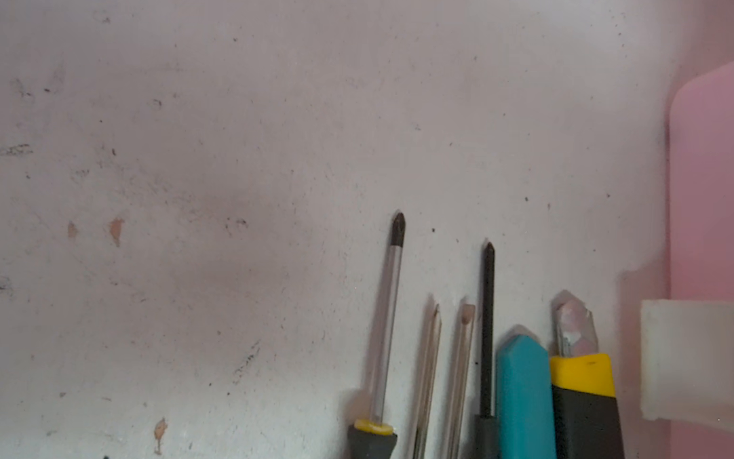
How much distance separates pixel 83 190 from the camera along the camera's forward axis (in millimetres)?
140

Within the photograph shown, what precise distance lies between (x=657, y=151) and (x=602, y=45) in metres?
0.06

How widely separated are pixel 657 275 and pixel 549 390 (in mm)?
88

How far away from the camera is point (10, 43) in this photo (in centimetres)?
13.6

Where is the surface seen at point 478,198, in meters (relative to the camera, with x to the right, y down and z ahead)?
(0.046, -0.011, 0.197)

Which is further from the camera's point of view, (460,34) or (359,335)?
(460,34)

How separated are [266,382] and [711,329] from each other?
0.605ft

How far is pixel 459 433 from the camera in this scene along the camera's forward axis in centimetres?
18.2

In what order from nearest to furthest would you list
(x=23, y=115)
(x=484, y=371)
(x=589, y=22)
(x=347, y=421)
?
(x=23, y=115), (x=347, y=421), (x=484, y=371), (x=589, y=22)

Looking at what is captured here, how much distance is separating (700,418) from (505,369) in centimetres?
8.8

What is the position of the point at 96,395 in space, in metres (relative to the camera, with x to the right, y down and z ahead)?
(-0.086, 0.049, 0.135)

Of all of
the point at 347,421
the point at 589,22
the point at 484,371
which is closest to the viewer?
the point at 347,421

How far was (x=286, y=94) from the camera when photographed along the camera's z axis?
16.8cm

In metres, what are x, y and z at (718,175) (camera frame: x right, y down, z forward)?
(0.155, -0.021, 0.215)

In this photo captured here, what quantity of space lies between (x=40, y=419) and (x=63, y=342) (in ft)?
0.07

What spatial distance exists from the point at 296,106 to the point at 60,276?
95mm

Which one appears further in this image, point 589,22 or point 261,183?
point 589,22

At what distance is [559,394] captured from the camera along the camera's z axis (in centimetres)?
19.5

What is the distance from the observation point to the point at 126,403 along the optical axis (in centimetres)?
13.8

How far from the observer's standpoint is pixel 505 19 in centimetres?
21.0

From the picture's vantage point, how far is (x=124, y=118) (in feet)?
0.48

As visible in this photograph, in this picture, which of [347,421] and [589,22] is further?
[589,22]

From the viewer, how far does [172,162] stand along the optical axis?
0.15 metres
